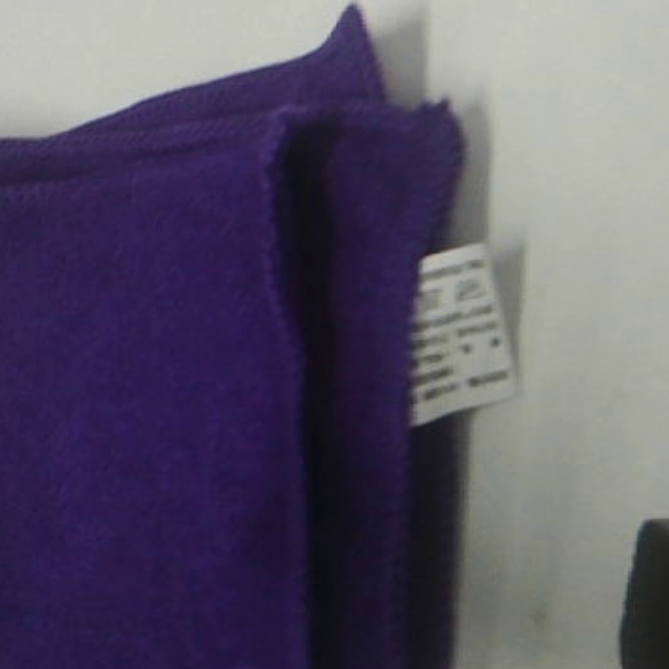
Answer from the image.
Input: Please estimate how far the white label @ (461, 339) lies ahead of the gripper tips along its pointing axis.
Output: 2.2 inches.
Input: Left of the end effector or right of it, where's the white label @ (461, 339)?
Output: Right.
